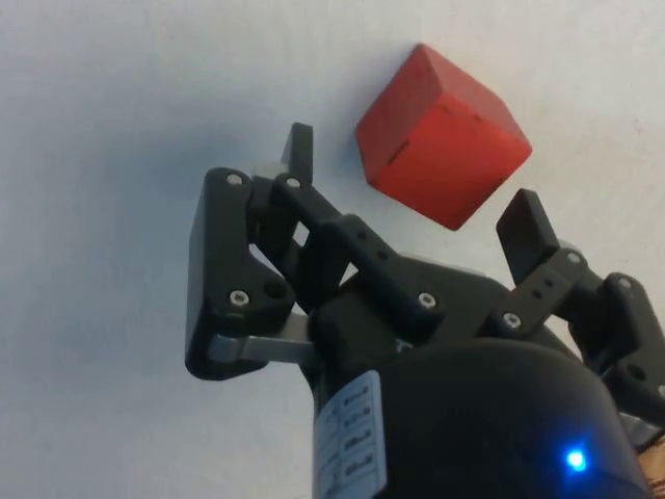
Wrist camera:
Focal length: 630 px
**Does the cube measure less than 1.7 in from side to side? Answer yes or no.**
no

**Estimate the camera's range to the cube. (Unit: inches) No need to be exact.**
10 in

